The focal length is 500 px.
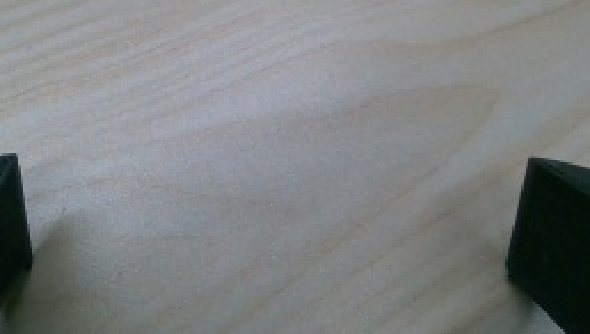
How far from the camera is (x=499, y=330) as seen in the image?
3.85 inches

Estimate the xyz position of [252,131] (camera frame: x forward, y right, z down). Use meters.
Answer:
(0.109, -0.010, -0.008)

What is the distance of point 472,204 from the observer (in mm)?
108

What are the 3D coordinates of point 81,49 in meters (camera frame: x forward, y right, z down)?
(0.113, -0.051, -0.028)

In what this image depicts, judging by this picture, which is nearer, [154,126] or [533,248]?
[533,248]

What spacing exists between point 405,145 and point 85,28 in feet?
0.264

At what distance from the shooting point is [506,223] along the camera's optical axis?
0.351ft

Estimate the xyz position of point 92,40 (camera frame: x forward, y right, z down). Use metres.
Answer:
(0.114, -0.049, -0.031)

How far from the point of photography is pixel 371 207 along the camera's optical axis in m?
0.105

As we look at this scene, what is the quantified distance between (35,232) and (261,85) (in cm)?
5.8

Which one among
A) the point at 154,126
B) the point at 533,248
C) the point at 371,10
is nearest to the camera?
the point at 533,248

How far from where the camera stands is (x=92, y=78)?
11.0cm

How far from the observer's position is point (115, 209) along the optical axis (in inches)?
3.85

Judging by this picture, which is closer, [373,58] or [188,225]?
[188,225]

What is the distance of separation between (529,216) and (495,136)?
0.107 feet

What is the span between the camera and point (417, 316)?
9.7 cm

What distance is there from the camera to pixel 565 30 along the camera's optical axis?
13.0 cm

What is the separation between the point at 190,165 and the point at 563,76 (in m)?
0.089

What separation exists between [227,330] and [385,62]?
0.070 m

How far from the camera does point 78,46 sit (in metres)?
0.113

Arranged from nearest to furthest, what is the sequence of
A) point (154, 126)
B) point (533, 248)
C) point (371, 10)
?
point (533, 248) → point (154, 126) → point (371, 10)

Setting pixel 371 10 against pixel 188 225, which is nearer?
pixel 188 225
